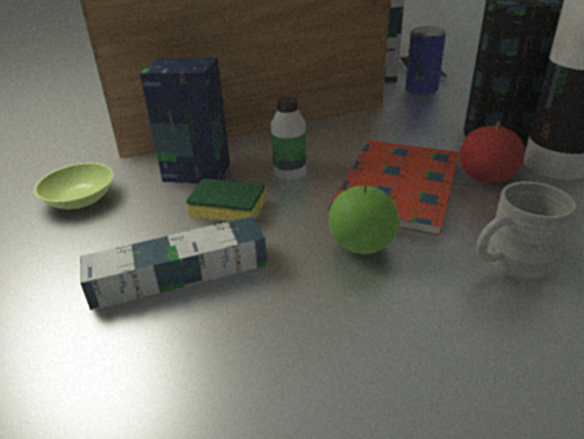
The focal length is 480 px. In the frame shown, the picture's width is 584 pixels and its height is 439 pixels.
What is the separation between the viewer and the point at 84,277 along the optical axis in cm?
49.7

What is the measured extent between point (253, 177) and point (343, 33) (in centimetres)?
30.8

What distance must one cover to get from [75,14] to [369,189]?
5.750 ft

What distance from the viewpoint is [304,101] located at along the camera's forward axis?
0.869 meters

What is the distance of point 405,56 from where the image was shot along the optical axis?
46.00 inches

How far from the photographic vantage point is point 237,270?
554 millimetres

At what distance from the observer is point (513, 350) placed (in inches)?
18.10

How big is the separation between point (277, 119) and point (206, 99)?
10.5 centimetres

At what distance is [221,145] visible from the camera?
28.26 inches

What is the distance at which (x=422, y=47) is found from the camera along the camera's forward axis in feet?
3.034

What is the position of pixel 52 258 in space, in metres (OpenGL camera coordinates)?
(-0.297, -0.048, -0.589)

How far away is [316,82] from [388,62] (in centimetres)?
24.5

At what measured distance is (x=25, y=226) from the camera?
646 millimetres

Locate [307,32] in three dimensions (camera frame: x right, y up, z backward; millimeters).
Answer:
(26, 313, -801)

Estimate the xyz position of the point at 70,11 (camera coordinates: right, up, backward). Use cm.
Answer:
(-88.7, 83.1, -186.9)

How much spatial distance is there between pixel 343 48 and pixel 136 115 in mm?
373

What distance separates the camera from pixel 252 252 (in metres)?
0.548

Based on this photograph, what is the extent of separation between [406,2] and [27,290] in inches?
63.09
